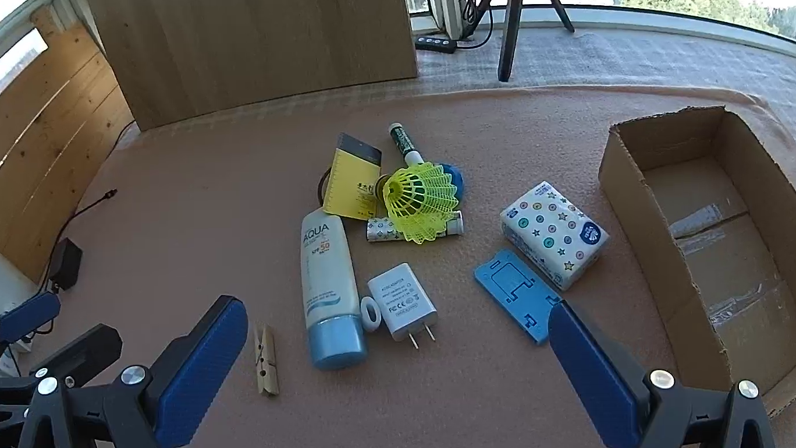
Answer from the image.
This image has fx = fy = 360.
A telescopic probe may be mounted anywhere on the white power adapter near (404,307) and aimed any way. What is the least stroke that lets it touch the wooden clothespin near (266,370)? around 3.6in
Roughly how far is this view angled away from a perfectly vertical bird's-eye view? around 37°
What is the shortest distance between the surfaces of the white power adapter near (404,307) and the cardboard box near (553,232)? around 3.0in
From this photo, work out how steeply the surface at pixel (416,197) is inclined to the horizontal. around 71°
